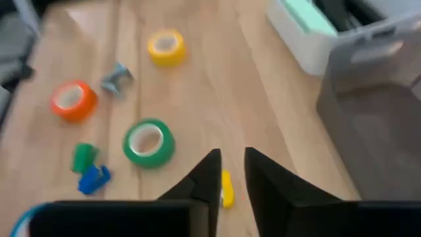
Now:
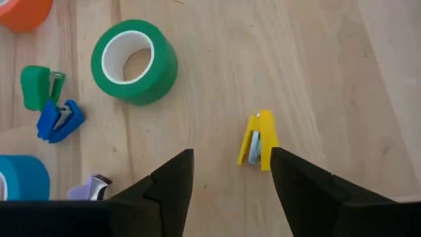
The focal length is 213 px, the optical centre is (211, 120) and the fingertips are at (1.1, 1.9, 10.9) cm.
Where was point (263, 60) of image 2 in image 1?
[226, 143]
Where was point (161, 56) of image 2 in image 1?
[166, 139]
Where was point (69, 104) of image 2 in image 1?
[102, 168]
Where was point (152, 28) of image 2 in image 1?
[162, 123]
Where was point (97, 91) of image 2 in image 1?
[120, 160]
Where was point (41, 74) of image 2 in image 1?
[88, 148]
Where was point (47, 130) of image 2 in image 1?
[85, 185]
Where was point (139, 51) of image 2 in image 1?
[152, 136]
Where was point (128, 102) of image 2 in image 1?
[142, 166]
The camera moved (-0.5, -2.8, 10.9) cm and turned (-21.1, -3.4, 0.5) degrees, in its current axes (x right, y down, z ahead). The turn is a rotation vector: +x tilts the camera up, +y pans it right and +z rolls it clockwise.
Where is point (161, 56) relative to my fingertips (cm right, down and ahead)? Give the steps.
In image 1: (166, 139)
Lens distortion: small
Corrected for the turn = (166, 139) rotated by (21.1, 3.4, -0.5) degrees = (178, 59)
Parallax in x = 178 − 161 = 17 px
Pixels from centre = 178 − 211 = -33 px
Depth = (focal length × move right − pixels from centre × move ahead) / parallax = (213 × (-0.5) − (-33) × 10.9) / 17 = (-106.5 − (-359.7)) / 17 = 253.2 / 17 = 14.9 cm
Right of the camera = (x − centre x) × depth / focal length = (161 − 211) × 14.9 / 213 = -3.5 cm
Down from the camera = (y − centre y) × depth / focal length = (56 − 120) × 14.9 / 213 = -4.5 cm
Offset = (right, down, depth) − fingertips = (-3.5, -4.5, 14.9) − (1.1, 1.9, 10.9) = (-4.6, -6.4, 4.0) cm
If I closed now, would that point be between the fingertips? no
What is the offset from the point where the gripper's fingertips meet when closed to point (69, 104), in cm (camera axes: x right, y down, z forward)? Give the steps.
In image 1: (102, 168)
Lens distortion: small
Corrected for the turn = (102, 168) rotated by (21.1, 3.4, -0.5) degrees = (119, 89)
Parallax in x = 119 − 69 = 50 px
Pixels from centre = 119 − 211 = -92 px
Depth = (focal length × move right − pixels from centre × move ahead) / parallax = (213 × (-0.5) − (-92) × 10.9) / 50 = (-106.5 − (-1002.8)) / 50 = 896.3 / 50 = 17.9 cm
Right of the camera = (x − centre x) × depth / focal length = (69 − 211) × 17.9 / 213 = -11.9 cm
Down from the camera = (y − centre y) × depth / focal length = (104 − 120) × 17.9 / 213 = -1.3 cm
Offset = (right, down, depth) − fingertips = (-11.9, -1.3, 17.9) − (1.1, 1.9, 10.9) = (-13.0, -3.2, 7.0) cm
If I closed now, would that point be between the fingertips? no
